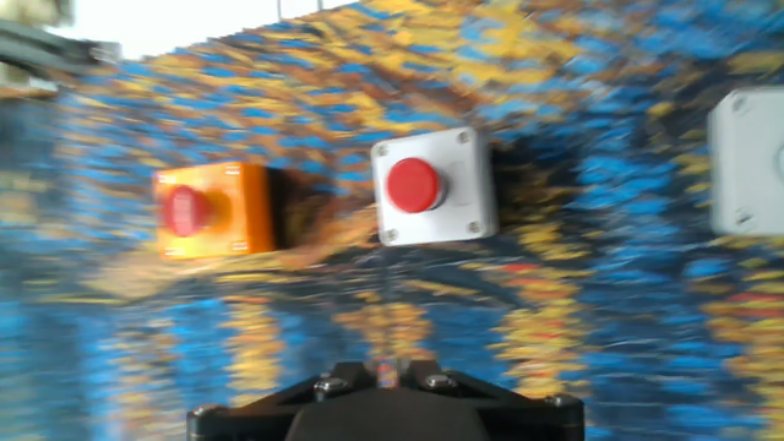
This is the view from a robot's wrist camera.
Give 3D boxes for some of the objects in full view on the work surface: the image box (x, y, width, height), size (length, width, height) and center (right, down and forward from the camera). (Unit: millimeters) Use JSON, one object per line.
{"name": "white box with red button", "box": [371, 127, 128, 119], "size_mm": [76, 70, 96], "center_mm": [31, -21, 374]}
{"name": "orange box with red button", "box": [153, 162, 121, 98], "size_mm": [88, 70, 88], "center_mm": [-141, -7, 453]}

